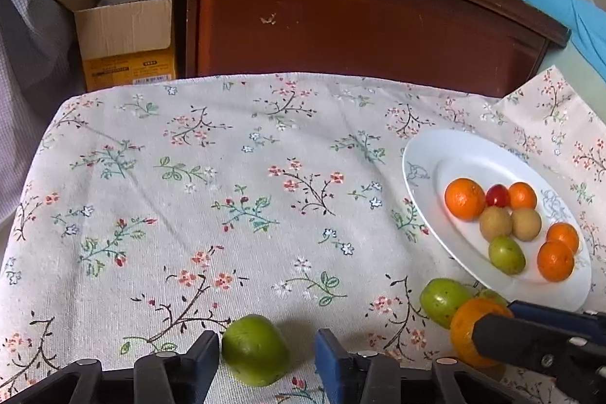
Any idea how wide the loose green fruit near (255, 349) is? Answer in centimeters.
2.6 cm
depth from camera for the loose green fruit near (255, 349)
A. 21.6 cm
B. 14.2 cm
B
